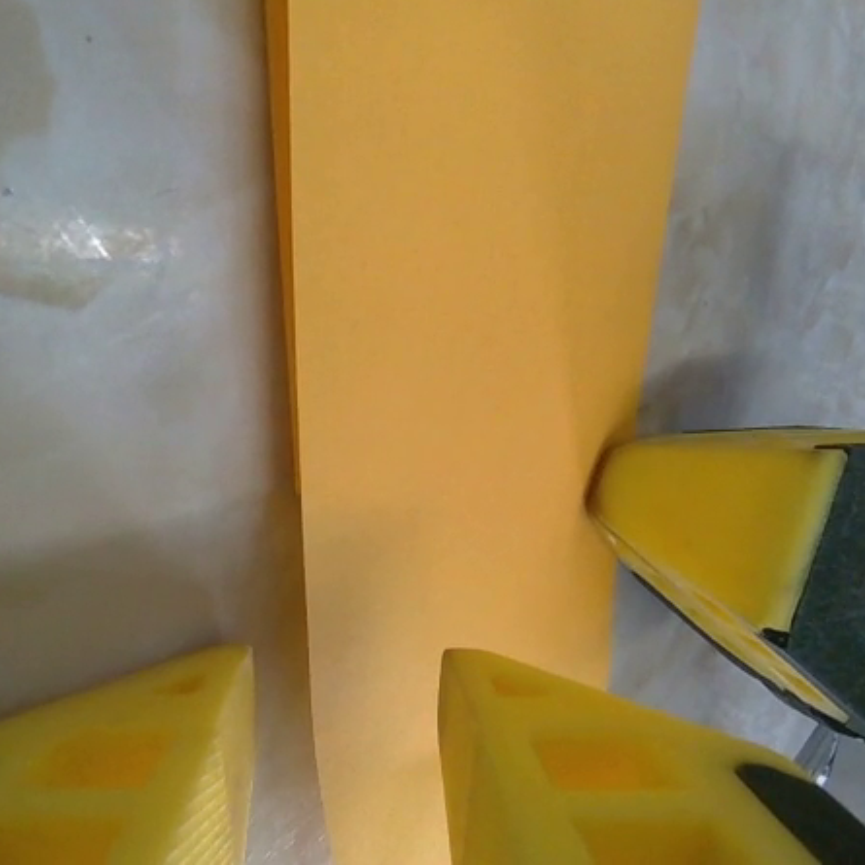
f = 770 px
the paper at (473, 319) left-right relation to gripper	Right.
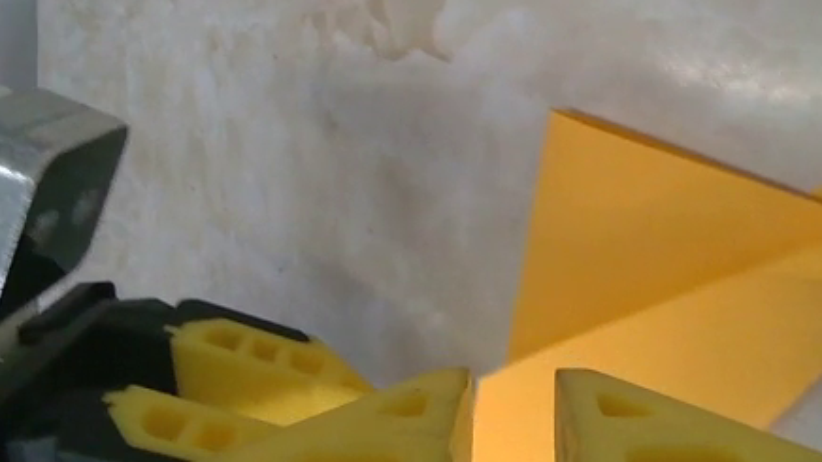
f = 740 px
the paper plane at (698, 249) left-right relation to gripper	Right.
